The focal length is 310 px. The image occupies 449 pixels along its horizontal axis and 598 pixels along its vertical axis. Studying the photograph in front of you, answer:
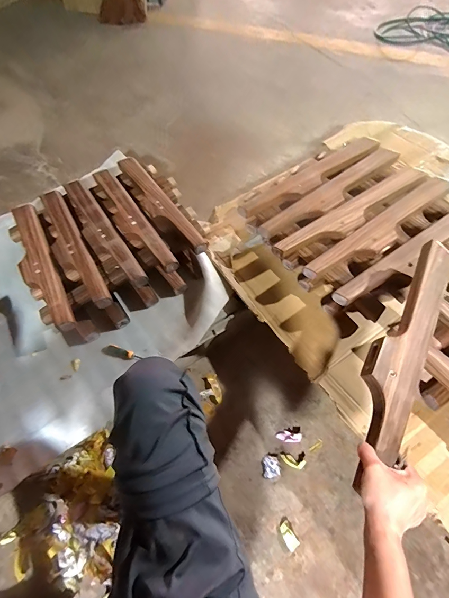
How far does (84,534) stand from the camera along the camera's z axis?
0.745 metres

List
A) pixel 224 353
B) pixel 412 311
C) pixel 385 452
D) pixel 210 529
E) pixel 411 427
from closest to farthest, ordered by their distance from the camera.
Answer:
1. pixel 210 529
2. pixel 385 452
3. pixel 412 311
4. pixel 411 427
5. pixel 224 353

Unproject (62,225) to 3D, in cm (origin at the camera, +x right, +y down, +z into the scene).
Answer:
(-52.9, -24.0, 101.3)

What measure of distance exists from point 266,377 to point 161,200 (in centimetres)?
66.3

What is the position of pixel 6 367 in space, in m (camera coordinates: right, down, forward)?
(-0.608, 0.189, 0.862)

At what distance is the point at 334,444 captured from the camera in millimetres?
856

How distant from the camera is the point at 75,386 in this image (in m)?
0.826

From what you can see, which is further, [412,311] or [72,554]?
[72,554]

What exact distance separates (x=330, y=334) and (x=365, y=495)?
448 mm

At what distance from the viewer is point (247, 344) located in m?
1.050

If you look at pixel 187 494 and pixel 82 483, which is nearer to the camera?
pixel 187 494

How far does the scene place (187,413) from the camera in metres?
0.451

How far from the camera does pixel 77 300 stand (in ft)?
2.901

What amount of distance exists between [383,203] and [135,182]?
839 millimetres

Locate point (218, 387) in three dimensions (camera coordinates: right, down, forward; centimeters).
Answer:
(-1.9, 27.3, 95.3)

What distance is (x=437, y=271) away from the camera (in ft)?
2.202

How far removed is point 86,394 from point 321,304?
0.685 metres

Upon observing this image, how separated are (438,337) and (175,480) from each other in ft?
2.400

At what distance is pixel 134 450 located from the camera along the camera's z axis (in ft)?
1.413

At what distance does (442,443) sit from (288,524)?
0.404 metres

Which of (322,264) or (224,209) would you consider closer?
(322,264)

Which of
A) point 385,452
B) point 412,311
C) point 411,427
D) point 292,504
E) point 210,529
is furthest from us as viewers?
point 292,504

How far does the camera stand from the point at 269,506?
779mm
